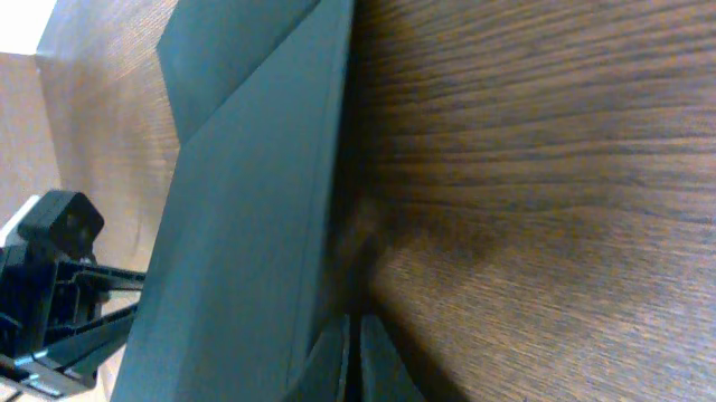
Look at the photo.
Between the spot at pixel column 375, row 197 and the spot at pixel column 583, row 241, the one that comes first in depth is the spot at pixel column 583, row 241.
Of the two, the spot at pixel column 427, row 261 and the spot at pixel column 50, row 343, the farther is the spot at pixel column 50, row 343.
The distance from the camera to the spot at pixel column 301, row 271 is 0.10 metres.
